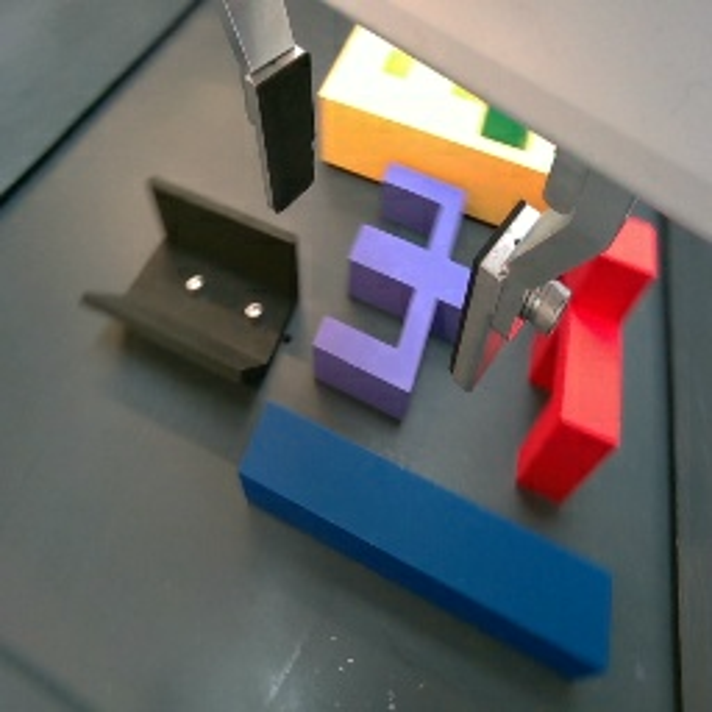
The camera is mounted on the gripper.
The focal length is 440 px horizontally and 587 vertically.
[request] Say the depth of pixel (59,382).
[reply] 29.9cm from the camera.
[request] how far away is pixel (120,496) from the camera in this shot
[reply] 26.7cm or so.
[request] Tell me which of pixel (232,154) and pixel (262,371) sits nearer to the lens.
[reply] Pixel (262,371) is closer to the camera.
